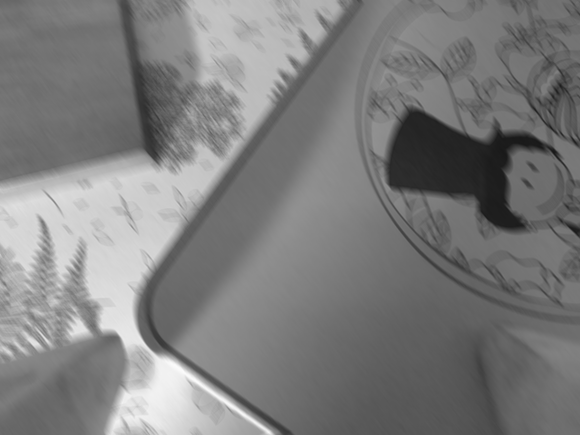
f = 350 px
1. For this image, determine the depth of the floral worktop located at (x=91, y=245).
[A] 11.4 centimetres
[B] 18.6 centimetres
B
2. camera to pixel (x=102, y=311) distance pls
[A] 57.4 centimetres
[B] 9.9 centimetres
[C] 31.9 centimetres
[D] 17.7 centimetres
D
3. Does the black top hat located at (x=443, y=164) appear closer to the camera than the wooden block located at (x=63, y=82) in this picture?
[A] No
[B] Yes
B
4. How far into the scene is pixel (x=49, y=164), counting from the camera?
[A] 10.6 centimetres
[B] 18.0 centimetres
B
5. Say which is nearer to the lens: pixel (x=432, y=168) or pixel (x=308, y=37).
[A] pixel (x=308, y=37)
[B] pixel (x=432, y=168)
B
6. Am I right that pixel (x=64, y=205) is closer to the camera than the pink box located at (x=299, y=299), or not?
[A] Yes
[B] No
B
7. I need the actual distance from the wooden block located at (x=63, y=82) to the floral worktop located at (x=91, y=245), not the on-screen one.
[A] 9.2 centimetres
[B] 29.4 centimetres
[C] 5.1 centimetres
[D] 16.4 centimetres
A
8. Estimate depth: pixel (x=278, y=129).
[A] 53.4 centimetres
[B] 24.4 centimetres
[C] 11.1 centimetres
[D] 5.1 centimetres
C
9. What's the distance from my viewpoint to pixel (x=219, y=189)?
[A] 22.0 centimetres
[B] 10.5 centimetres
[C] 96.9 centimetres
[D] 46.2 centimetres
B
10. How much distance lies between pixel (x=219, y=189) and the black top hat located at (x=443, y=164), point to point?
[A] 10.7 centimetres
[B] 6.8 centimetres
B
